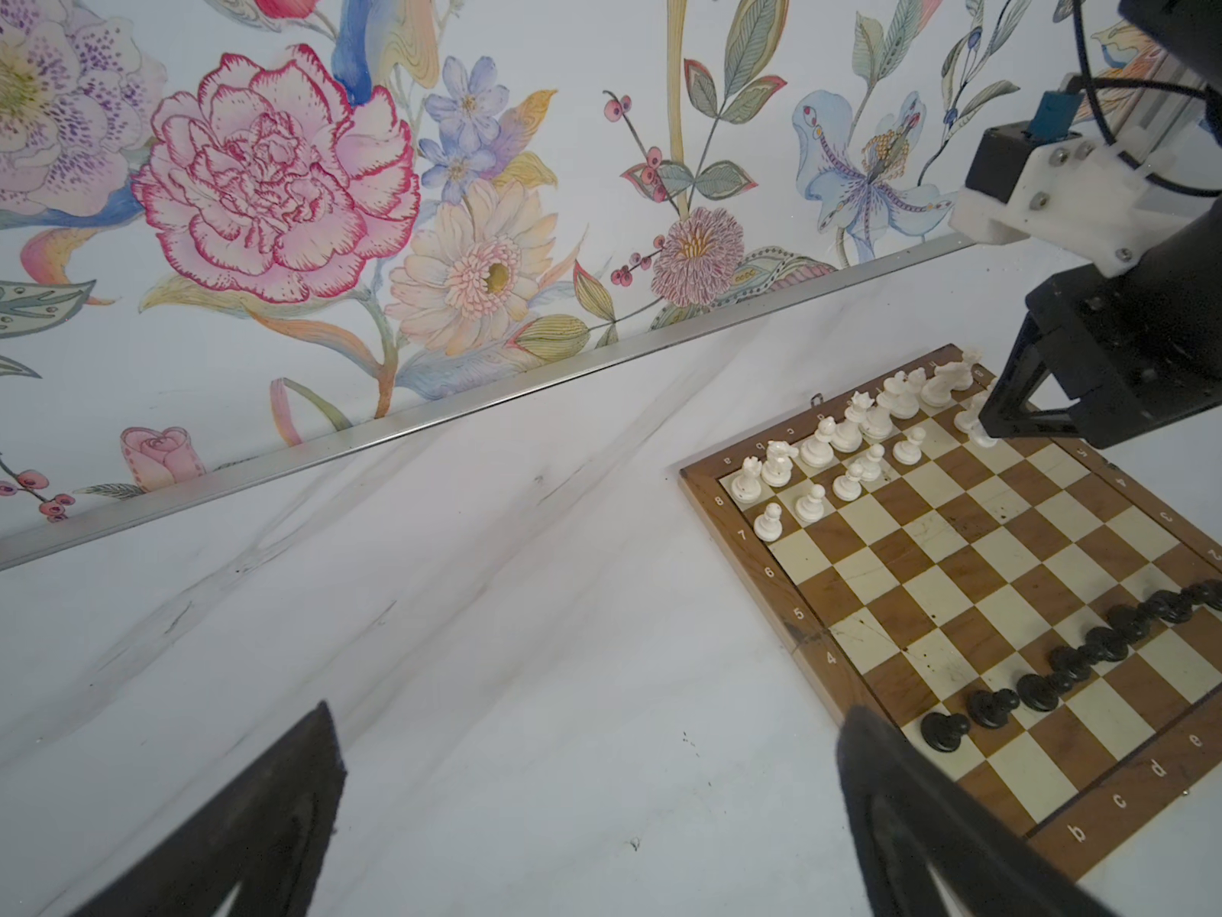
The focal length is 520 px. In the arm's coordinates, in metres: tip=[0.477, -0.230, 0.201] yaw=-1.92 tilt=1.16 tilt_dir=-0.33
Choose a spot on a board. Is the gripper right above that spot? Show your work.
Board: at (926, 594)
Spot straight below the gripper: (612, 843)
Gap right in the picture ≈ 0.176 m
Gap up in the picture ≈ 0.099 m
Picture right, in the arm's axes = (cos(yaw), sin(yaw)) = (cos(-1.92), sin(-1.92)) = (-0.342, -0.940)
Picture up, in the arm's axes = (-sin(yaw), cos(yaw)) = (0.940, -0.342)
Move = gap right × picture right + gap up × picture up = 0.176 × (-0.342, -0.940) + 0.099 × (0.940, -0.342) = (0.033, -0.199) m
Target = tip + move = (0.477, -0.230) + (0.033, -0.199) = (0.510, -0.429) m
Distance to move = √(0.033² + (-0.199)²) = 0.202 m
Lined up (within 0.02 m)? 0.202 ≥ 0.02, so no
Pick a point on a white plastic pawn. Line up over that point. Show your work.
White plastic pawn: at (813, 504)
Spot straight below the gripper: (612, 843)
Gap right in the picture ≈ 0.127 m
Gap up in the picture ≈ 0.150 m
Picture right, in the arm's axes = (cos(yaw), sin(yaw)) = (cos(-1.92), sin(-1.92)) = (-0.342, -0.940)
Picture up, in the arm's axes = (-sin(yaw), cos(yaw)) = (0.940, -0.342)
Move = gap right × picture right + gap up × picture up = 0.127 × (-0.342, -0.940) + 0.150 × (0.940, -0.342) = (0.098, -0.171) m
Target = tip + move = (0.477, -0.230) + (0.098, -0.171) = (0.575, -0.401) m
Distance to move = √(0.098² + (-0.171)²) = 0.197 m
Lined up to begin with (within 0.02 m)? 0.197 ≥ 0.02, so no
